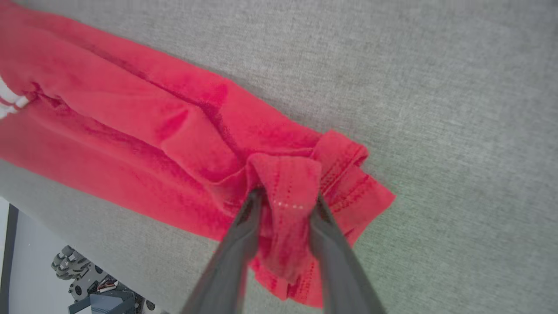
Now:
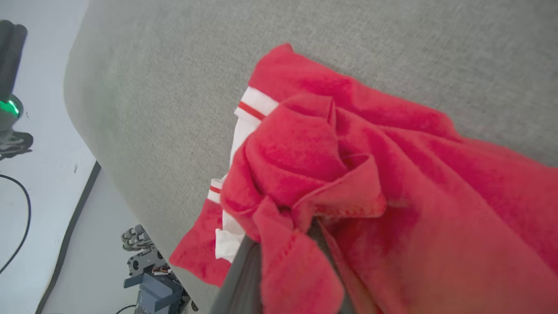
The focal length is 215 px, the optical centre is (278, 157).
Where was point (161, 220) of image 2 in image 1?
[43, 202]
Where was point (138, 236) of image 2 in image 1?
[69, 258]
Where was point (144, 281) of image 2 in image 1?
[92, 302]
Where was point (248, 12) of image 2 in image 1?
out of view
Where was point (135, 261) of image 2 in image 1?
[76, 287]
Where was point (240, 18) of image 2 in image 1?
out of view
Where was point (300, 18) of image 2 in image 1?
out of view
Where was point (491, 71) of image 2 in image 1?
out of view
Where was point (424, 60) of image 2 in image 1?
out of view
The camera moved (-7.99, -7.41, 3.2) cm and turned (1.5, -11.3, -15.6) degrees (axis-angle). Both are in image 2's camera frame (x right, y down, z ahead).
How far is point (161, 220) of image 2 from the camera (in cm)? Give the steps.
Same point in image 1: (43, 202)
Lens distortion: too large to triangulate
Depth by eye ~ 22.1 cm
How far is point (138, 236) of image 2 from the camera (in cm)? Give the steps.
Same point in image 1: (69, 258)
Lens distortion: too large to triangulate
Depth by eye ~ 50.8 cm
